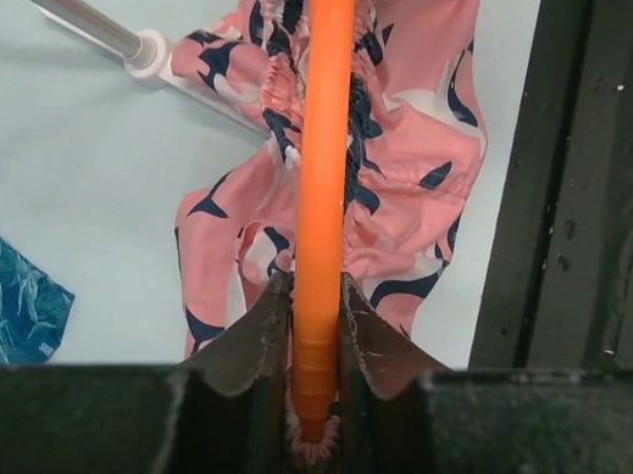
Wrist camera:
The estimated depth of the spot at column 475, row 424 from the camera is 3 centimeters.
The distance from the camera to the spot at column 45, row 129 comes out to 57 centimeters.
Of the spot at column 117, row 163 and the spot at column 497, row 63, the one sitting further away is the spot at column 117, row 163.
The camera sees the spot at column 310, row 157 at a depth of 11 centimeters.
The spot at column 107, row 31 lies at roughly 45 centimeters from the camera.
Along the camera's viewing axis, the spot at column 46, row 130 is 56 centimeters out.
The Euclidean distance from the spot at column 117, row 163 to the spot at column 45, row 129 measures 12 centimeters.
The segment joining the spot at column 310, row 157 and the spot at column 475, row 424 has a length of 8 centimeters.
